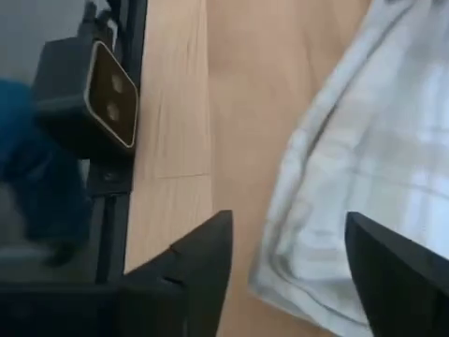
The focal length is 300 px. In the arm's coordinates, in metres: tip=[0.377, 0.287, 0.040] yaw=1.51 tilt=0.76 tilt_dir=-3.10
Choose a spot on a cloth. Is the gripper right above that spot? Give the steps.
Cloth: pixel (425, 146)
Spot straight below the gripper: (292, 242)
Offset right in the image ≈ 0.076 m
Offset up in the image ≈ 0.053 m
Image right, in the arm's axes = (cos(yaw), sin(yaw)) = (cos(1.51), sin(1.51)) = (0.061, 0.998)
Image up, in the arm's axes = (-sin(yaw), cos(yaw)) = (-0.998, 0.061)
Move = offset right × image right + offset up × image up = 0.076 × (0.061, 0.998) + 0.053 × (-0.998, 0.061) = (-0.048, 0.079) m
Target = tip + move = (0.377, 0.287) + (-0.048, 0.079) = (0.329, 0.366) m
Length of the move = √((-0.048)² + 0.079²) = 0.092 m
Lined up (within 0.02 m)? 0.092 ≥ 0.02, so no
